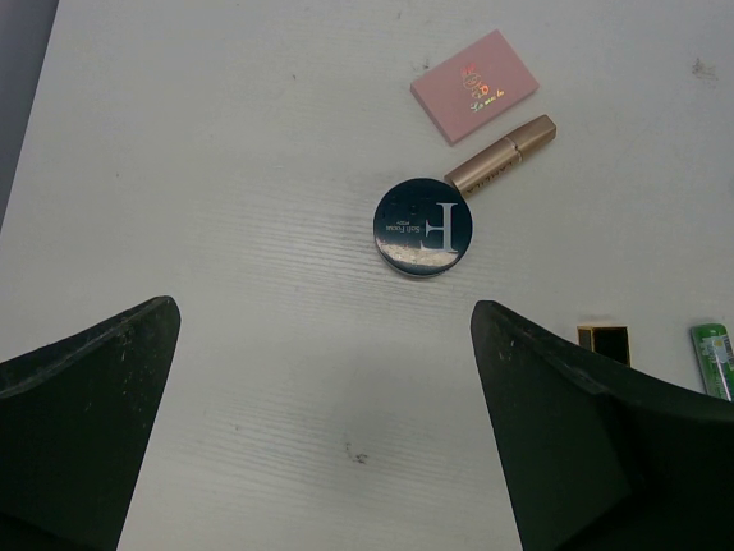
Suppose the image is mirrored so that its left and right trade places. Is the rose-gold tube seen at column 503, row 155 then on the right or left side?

left

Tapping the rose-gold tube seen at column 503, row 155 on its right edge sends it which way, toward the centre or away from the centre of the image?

toward the centre

